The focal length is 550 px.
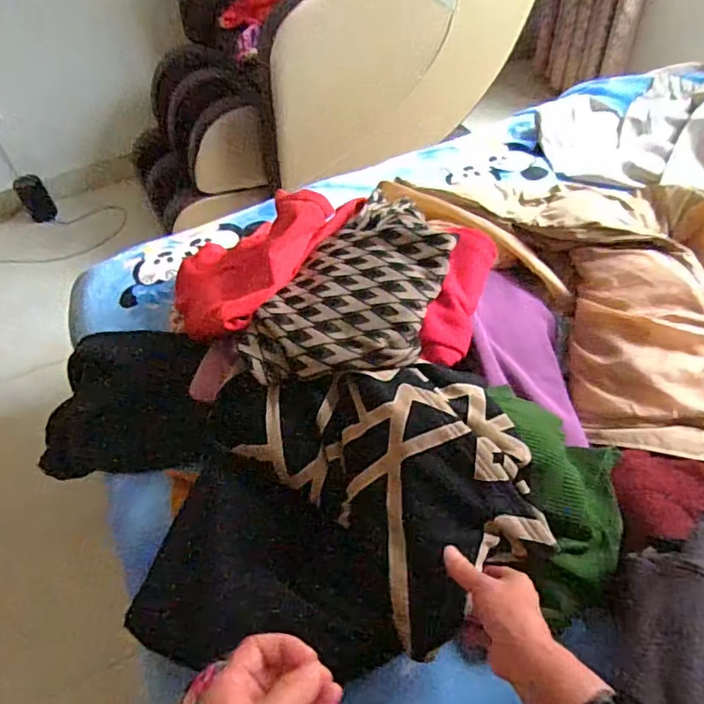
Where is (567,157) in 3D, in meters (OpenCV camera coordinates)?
(0.421, -0.383, 1.072)

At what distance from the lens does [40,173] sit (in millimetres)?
1831

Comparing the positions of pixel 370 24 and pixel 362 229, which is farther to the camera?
pixel 370 24

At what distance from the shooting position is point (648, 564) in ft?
1.745

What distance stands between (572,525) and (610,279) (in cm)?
33.4

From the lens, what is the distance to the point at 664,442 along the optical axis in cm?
66.7

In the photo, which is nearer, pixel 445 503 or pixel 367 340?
pixel 445 503

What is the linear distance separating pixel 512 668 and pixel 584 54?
2063 mm

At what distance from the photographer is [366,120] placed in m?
1.410

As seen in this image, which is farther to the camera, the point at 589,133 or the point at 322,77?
the point at 322,77

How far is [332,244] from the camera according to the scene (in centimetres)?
72.2

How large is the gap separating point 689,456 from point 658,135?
27.10 inches

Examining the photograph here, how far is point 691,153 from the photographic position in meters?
0.984

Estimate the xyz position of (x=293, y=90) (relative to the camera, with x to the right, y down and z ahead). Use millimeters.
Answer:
(-139, -622, 1298)

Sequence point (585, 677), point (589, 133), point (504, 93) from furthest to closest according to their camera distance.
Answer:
point (504, 93), point (589, 133), point (585, 677)

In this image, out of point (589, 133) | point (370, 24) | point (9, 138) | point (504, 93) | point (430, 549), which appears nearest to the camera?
point (430, 549)

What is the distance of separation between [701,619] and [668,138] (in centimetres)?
89.6

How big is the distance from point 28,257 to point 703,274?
1.914 m

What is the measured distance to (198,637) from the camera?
584 millimetres

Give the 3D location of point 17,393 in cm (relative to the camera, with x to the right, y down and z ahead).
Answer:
(-80.5, 9.9, 133.5)

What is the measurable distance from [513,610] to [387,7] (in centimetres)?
131.3

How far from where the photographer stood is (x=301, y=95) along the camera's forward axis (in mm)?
1312

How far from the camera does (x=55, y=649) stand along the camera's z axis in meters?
1.190
